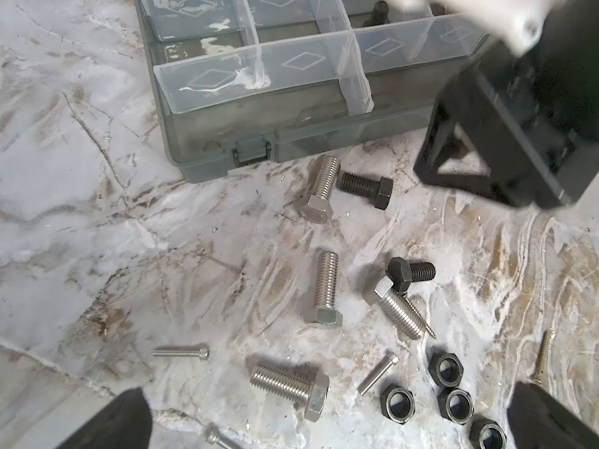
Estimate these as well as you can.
<question>Tell me the distance between the camera and the point at [406, 350].</question>
<answer>~27.2 centimetres.</answer>
<question>At what distance from the camera does the point at [28, 115] appear?</question>
<answer>~29.4 centimetres.</answer>
<question>Taking depth into account, what's the distance between the point at [28, 115] and the point at [243, 371]?</question>
<answer>~24.0 centimetres.</answer>
<question>Which is nearest the camera out of the point at [445, 94] and the point at [243, 371]?</question>
<answer>The point at [445, 94].</answer>
<question>Work out how far the point at [364, 94] is from the point at [445, 94].</question>
<answer>~12.1 centimetres.</answer>
